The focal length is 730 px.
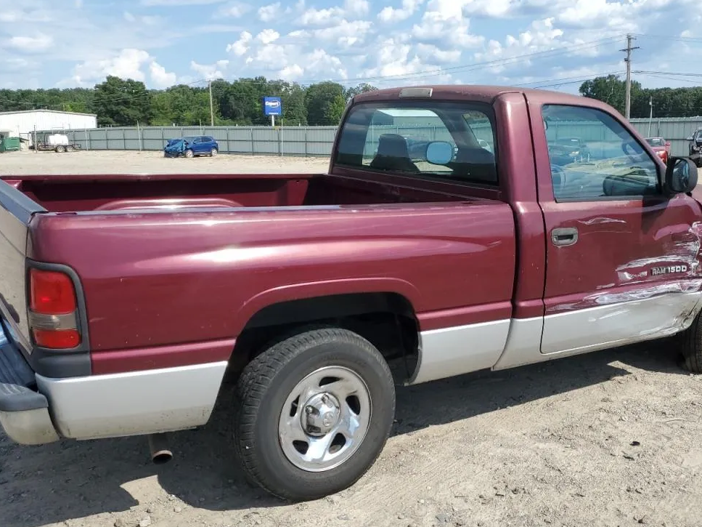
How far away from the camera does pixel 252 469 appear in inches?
127

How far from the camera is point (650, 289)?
429cm

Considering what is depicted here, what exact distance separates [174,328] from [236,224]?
0.48m

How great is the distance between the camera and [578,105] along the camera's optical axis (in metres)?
4.17

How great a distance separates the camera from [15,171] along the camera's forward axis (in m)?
33.0

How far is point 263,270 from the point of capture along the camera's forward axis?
303 centimetres

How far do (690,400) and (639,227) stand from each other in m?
1.28

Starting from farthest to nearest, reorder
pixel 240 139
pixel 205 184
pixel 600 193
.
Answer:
pixel 240 139 → pixel 205 184 → pixel 600 193

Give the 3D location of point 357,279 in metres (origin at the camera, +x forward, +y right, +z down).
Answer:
(3.25, 0.03, 0.07)

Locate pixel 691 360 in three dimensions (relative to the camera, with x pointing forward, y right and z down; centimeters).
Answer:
(502, 236, 67)

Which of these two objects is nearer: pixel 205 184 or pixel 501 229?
pixel 501 229

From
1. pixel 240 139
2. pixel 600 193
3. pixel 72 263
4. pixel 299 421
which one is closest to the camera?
pixel 72 263

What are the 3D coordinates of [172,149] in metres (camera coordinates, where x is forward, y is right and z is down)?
(50.80, -12.39, -7.91)

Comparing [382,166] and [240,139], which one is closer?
[382,166]

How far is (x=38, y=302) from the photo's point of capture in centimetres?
276

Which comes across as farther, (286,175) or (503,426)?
(286,175)

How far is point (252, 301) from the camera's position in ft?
9.95

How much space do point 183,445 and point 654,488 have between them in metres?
2.46

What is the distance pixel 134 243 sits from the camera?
2.79m

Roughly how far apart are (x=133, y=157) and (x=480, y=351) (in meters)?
52.6

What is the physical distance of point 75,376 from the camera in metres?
2.80

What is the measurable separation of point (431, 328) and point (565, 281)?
873 millimetres

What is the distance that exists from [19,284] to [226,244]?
83 cm
